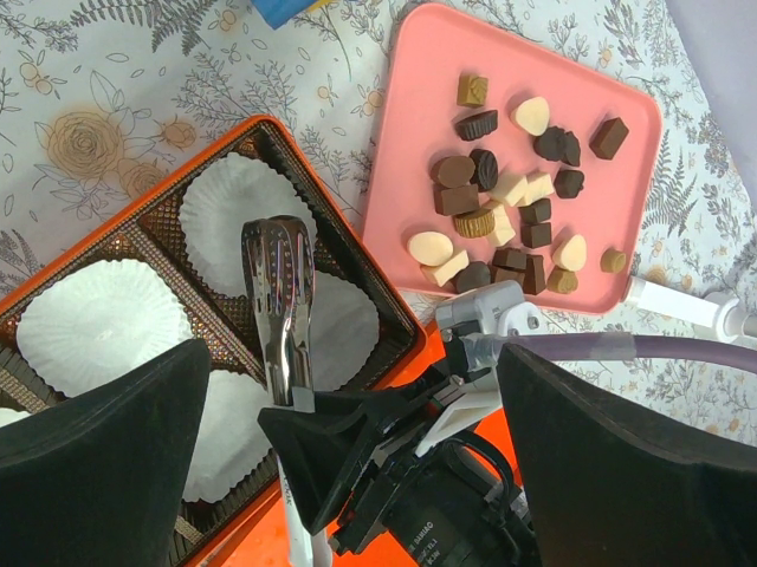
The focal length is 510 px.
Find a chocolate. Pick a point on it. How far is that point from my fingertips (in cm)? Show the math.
Where the fingertips would meet: pixel (356, 353), depth ≈ 14.9 cm
Chocolate: pixel (480, 124), depth ≈ 41.0 cm
Ahead = object depth − fingertip depth = 41.0 − 14.9 = 26.1 cm
Right of the fingertips ≈ 9.7 cm
Down from the fingertips ≈ -15.2 cm
Distance = √(ahead² + right² + down²) = √(26.1² + 9.7² + (-15.2)²) = 31.7 cm
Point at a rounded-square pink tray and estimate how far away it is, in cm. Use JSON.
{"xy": [450, 44], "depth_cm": 40.3}
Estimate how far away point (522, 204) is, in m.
0.45
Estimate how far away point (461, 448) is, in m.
0.25
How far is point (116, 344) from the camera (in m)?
0.33
